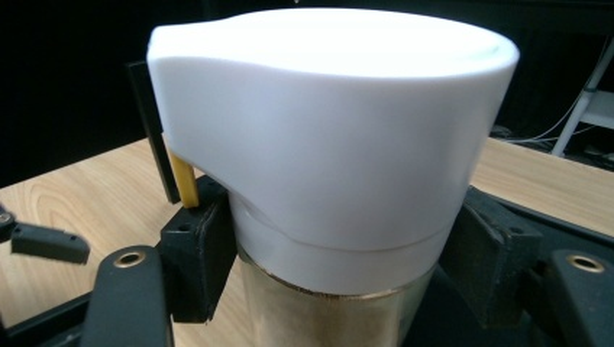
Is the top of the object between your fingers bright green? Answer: No, its top is white.
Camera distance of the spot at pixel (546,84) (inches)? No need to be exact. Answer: around 59 in
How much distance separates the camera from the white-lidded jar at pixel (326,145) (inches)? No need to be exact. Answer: around 2 in
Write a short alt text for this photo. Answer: Black gripper fingers on either side of a container with a white top, above a wood-grain table.
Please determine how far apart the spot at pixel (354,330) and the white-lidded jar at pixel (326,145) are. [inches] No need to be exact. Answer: around 2 in
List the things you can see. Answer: White-topped container, black gripper fingers, wood-grain table, cables
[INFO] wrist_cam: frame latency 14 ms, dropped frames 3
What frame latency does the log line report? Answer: The log line reports a frame latency of 14 ms.
